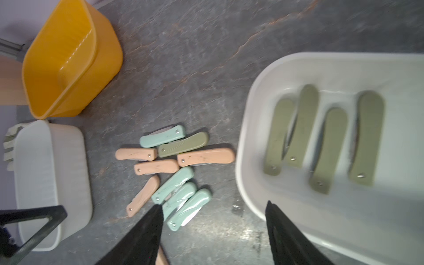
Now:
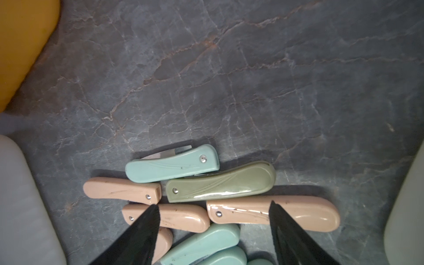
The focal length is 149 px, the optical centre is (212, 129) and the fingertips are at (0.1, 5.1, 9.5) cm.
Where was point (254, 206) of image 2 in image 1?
[198, 153]
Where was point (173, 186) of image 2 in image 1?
[162, 147]
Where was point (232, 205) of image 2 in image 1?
[188, 154]
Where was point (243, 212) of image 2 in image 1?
[193, 157]
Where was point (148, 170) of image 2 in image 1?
[151, 139]
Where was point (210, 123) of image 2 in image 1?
[182, 115]
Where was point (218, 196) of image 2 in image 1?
[183, 150]
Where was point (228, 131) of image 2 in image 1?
[190, 118]
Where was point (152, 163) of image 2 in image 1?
[153, 135]
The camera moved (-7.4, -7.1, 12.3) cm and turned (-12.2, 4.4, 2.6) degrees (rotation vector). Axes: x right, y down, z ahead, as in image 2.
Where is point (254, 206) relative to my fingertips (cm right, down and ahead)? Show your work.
Match in image 1: (198, 153)
Lens distortion: small
With the camera's turn undone = (198, 153) rotated by (12.2, -4.4, -2.6) degrees = (187, 122)
Shift in y = 122 - 206 = -84 px
Pixels from centre = 122 - 129 = -7 px
Depth = (focal length * move down - pixels from centre * move ahead) / shift = (149 * (-7.1) - (-7) * 12.3) / (-84) = (-1057.9 - (-86.1)) / (-84) = -971.8 / (-84) = 11.6 cm
Right of the camera: about 3.3 cm
Down from the camera: about 5.6 cm
From the fingertips = (right, down, depth) - fingertips = (3.3, 5.6, 11.6) - (0.1, 5.1, 9.5) = (3.2, 0.5, 2.1) cm
Between the fingers? no
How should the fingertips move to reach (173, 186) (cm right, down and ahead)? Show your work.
Match in image 1: (162, 147)
Lens distortion: small
With the camera's turn undone = (162, 147) rotated by (12.2, -4.4, -2.6) degrees = (149, 118)
Shift in y = 118 - 186 = -68 px
Pixels from centre = 118 - 129 = -11 px
Depth = (focal length * move down - pixels from centre * move ahead) / shift = (149 * (-7.1) - (-11) * 12.3) / (-68) = (-1057.9 - (-135.3)) / (-68) = -922.6 / (-68) = 13.6 cm
Right of the camera: about -3.6 cm
Down from the camera: about 4.9 cm
From the fingertips = (right, down, depth) - fingertips = (-3.6, 4.9, 13.6) - (0.1, 5.1, 9.5) = (-3.7, -0.2, 4.1) cm
Between the fingers? no
